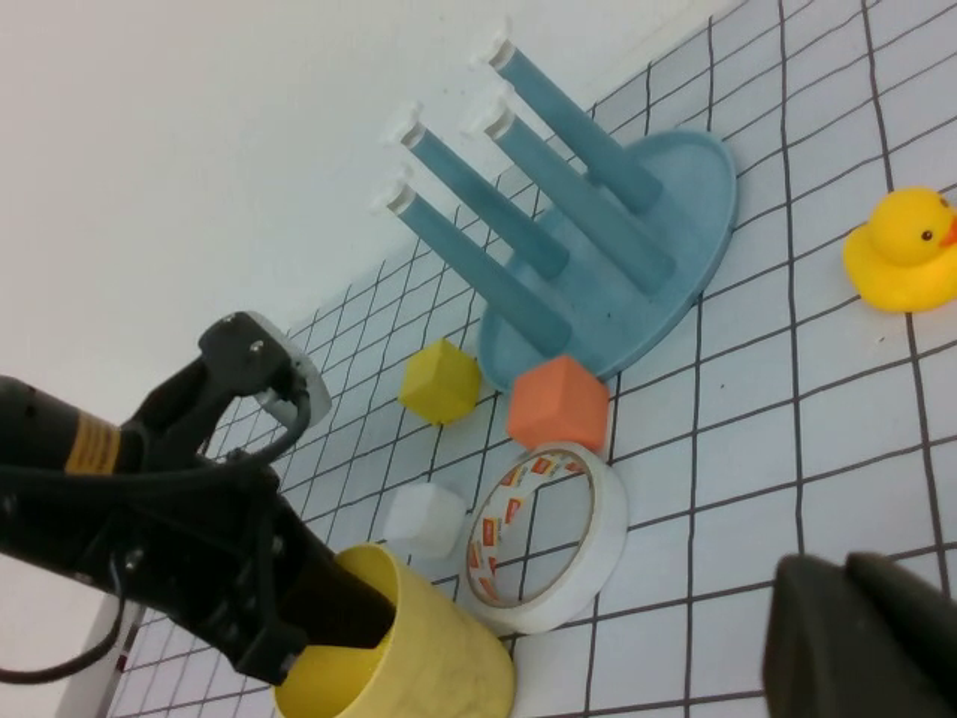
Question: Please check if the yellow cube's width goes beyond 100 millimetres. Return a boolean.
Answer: False

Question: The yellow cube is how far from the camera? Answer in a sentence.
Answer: The yellow cube is at a depth of 474 millimetres.

